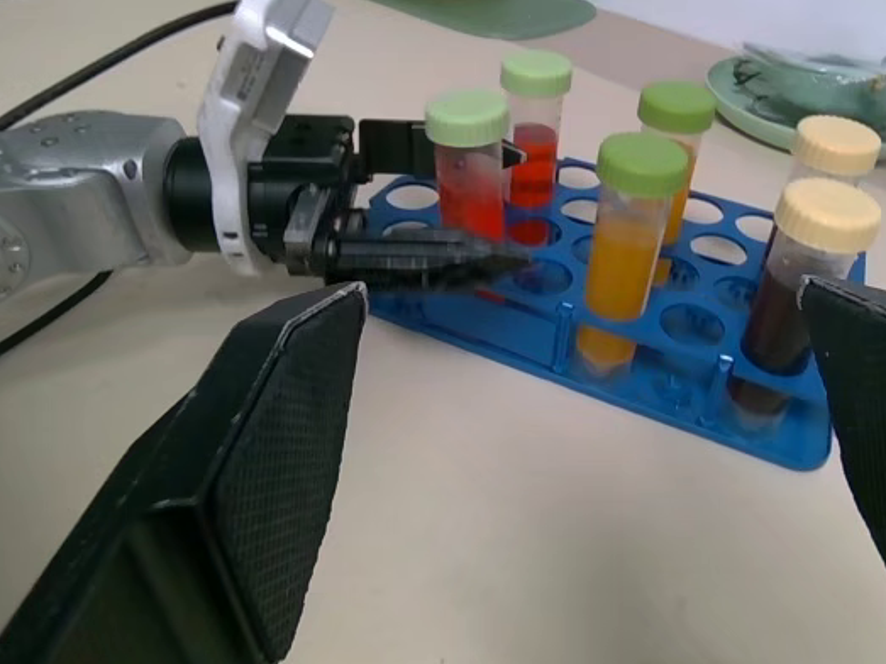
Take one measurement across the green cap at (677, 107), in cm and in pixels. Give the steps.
True size: about 3.3 cm
Endpoints: (639, 107), (715, 107)
Size in pixels = 715 - 639 = 76 px
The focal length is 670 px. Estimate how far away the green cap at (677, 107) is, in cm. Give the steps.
Depth = focal length * true size / size in pixels = 670 * 3.3 / 76 = 29.1 cm
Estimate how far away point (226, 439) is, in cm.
6.1
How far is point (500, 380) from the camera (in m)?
0.31
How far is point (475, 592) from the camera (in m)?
0.23
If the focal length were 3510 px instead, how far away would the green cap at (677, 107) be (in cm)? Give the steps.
Depth = focal length * true size / size in pixels = 3510 * 3.3 / 76 = 152.4 cm
